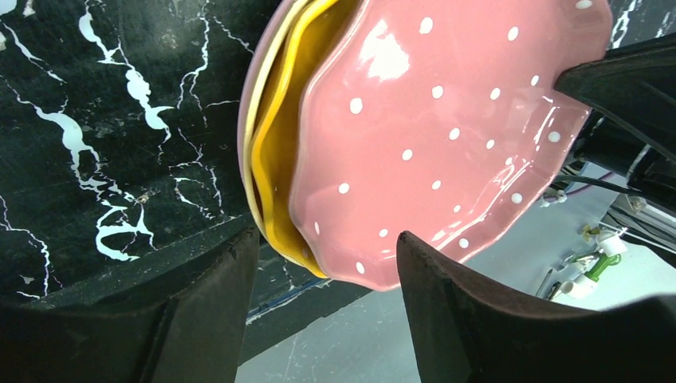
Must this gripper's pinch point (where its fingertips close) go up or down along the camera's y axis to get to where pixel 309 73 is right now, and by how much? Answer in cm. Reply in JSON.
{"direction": "up", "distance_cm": 6.5}

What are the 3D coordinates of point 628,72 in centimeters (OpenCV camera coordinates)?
(15.6, -6.4, 17.8)

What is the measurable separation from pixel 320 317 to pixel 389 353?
194 millimetres

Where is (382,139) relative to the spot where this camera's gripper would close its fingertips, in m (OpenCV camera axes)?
(0.028, -0.045, 0.023)

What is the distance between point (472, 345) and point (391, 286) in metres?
0.149

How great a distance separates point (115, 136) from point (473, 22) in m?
0.171

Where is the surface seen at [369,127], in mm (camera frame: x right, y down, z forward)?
(18, -32, 164)

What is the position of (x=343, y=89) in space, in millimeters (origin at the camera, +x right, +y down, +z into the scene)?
(5, -45, 148)

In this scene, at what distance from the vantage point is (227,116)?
0.176 metres

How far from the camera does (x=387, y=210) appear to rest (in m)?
0.201

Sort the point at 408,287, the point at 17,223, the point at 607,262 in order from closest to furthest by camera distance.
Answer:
the point at 408,287 < the point at 17,223 < the point at 607,262

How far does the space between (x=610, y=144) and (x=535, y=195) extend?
226mm

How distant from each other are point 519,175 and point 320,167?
0.498 feet

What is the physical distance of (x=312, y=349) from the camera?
1.151ft

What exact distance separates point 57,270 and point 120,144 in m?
0.077

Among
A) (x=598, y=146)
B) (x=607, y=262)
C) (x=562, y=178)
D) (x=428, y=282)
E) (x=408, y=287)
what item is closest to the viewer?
(x=428, y=282)

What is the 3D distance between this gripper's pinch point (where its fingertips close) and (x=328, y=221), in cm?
3.1

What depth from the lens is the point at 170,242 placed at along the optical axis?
0.199m

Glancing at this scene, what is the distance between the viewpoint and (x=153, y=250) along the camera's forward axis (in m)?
0.196

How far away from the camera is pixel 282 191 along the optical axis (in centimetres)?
15.7

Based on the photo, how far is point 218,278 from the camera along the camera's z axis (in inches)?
3.85

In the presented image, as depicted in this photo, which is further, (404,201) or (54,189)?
(404,201)

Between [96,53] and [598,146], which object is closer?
[96,53]

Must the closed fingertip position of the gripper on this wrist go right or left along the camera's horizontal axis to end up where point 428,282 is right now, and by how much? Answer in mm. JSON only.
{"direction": "right", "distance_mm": 31}

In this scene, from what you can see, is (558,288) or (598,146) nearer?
(598,146)

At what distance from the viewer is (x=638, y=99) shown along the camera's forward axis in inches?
7.23

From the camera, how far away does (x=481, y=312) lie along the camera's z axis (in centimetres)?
6.7
